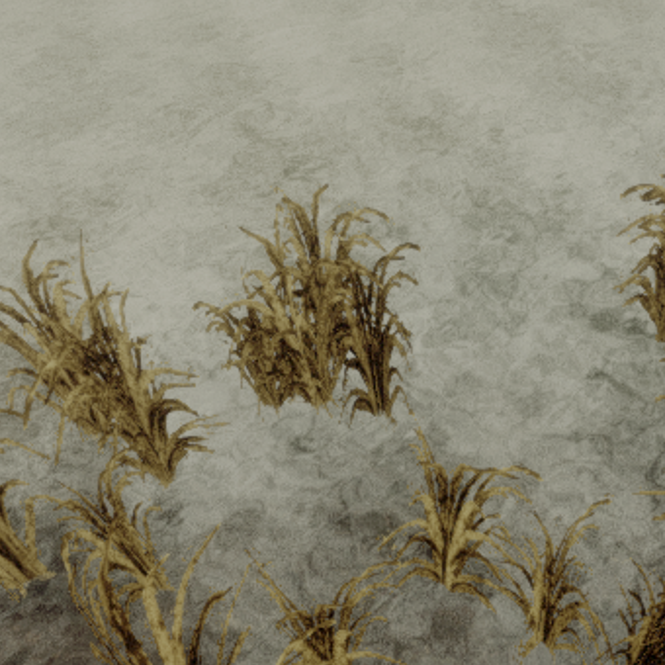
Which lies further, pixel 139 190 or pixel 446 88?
pixel 446 88

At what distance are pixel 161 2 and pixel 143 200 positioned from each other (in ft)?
21.2

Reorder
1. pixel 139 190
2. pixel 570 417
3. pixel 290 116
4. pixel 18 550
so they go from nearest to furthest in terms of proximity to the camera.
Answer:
pixel 18 550 → pixel 570 417 → pixel 139 190 → pixel 290 116

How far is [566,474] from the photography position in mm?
4429

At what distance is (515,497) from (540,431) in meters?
0.60

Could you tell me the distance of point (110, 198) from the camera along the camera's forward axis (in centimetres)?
755

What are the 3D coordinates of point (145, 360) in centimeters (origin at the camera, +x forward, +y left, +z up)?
(578, 158, -22)

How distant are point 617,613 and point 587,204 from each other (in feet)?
13.7

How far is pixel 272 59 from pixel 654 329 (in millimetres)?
7267

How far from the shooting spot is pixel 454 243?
627cm

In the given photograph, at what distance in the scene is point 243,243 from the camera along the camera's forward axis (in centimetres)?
670

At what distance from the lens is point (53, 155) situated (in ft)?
27.5

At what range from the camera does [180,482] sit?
16.0ft

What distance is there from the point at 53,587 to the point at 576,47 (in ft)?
30.4

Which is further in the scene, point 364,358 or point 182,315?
point 182,315

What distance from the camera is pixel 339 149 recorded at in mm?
7721

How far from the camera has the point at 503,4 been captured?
10237mm

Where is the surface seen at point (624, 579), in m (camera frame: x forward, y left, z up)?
(3.90, -1.86, -1.56)

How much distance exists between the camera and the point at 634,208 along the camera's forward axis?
6264mm

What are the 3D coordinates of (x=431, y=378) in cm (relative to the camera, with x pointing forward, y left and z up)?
(518, -84, -37)

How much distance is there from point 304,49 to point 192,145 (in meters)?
3.00

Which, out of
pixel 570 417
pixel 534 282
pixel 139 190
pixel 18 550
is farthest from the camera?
pixel 139 190

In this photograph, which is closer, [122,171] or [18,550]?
[18,550]
